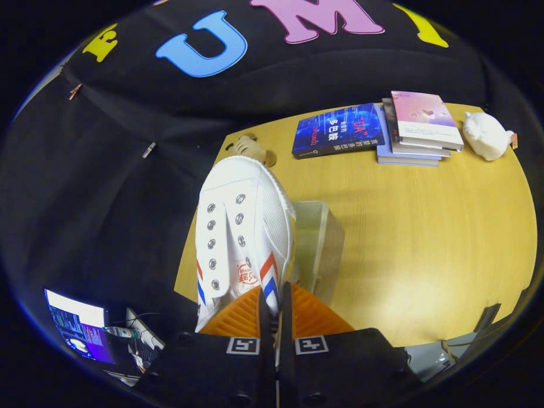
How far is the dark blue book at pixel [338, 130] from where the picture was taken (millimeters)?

484

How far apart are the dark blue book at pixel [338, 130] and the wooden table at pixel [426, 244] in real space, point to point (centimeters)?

40.2

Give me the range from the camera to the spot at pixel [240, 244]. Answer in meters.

0.137

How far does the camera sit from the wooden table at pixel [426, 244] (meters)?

0.296

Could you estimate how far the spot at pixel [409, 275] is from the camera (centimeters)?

28.8

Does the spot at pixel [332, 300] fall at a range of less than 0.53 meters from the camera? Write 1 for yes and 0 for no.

1

